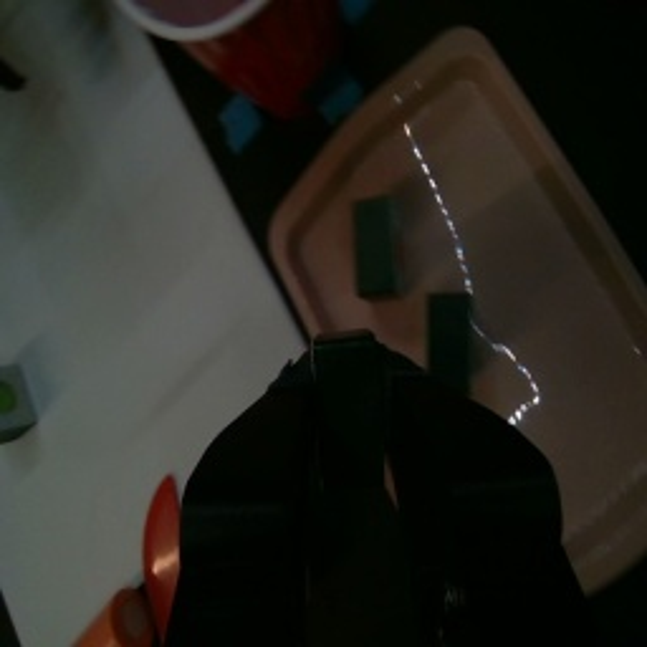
the pink tray seen at x=544, y=380 depth (from camera) (m) = 0.21
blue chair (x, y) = no blue chair visible
depth of the spot at pixel x=150, y=324 (m) = 0.27
